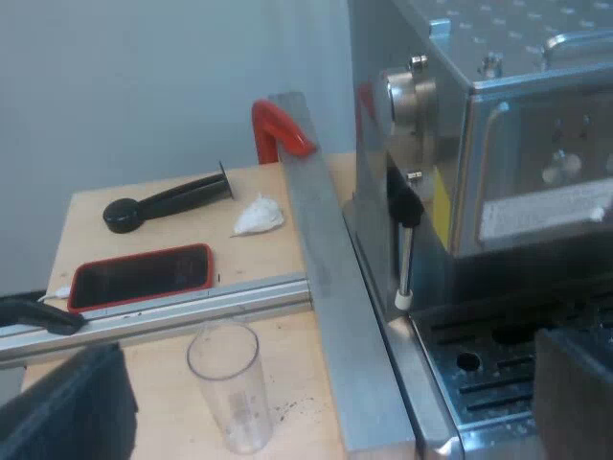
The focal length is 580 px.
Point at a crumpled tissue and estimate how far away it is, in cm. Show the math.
Position in the image: (259, 217)
Edge pixels: (239, 217), (282, 211)
Size in pixels = sqrt((282 - 239)^2 + (217 - 211)^2) = 43 px
Physical size ≈ 5.1 cm
Distance = focal length * physical size / size in pixels = 580 * 5.1 / 43 = 68.8 cm
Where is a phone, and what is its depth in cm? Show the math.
Position in the image: (141, 276)
Edge pixels: (70, 290), (214, 263)
Size in pixels = sqrt((214 - 70)^2 + (290 - 263)^2) = 147 px
Physical size ≈ 15.4 cm
Distance = focal length * physical size / size in pixels = 580 * 15.4 / 147 = 60.8 cm
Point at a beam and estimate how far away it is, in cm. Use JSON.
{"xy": [326, 287], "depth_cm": 53.8}
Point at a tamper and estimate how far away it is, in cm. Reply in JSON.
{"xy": [168, 199], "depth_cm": 72.4}
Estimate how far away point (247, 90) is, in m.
0.997
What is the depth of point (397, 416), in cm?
43.2
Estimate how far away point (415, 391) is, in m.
0.445
